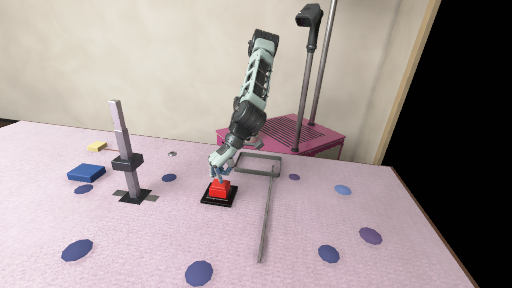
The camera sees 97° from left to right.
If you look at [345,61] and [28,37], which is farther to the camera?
[28,37]

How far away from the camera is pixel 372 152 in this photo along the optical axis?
6.343ft

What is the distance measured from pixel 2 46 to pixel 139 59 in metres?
1.54

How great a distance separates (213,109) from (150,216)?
71.10 inches

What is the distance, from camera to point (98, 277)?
0.49m

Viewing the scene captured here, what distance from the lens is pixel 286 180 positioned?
854mm

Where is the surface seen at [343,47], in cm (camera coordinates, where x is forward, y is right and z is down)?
(193.9, 74.3, -82.0)

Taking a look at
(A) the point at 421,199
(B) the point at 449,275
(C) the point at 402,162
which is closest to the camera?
(B) the point at 449,275

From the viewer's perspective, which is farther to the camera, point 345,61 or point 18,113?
point 18,113

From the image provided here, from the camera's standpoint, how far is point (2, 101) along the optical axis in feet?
8.91

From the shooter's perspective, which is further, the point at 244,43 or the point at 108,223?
the point at 244,43

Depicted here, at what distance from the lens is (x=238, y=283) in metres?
0.50

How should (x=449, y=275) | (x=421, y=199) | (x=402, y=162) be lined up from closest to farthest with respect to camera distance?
(x=449, y=275) < (x=421, y=199) < (x=402, y=162)

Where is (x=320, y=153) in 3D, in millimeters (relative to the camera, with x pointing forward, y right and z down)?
(1463, 413, 61)

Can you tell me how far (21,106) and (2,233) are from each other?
3096 mm

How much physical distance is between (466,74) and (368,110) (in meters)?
1.14

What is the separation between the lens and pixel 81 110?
2.61 m

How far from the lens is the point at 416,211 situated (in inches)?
29.37

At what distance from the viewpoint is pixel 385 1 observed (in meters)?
1.76

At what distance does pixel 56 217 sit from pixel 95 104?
2.37m

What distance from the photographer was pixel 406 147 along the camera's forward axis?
1.41 metres

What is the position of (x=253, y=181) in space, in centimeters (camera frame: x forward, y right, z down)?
(83.5, -0.9, 13.7)

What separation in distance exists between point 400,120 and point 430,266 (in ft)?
3.88
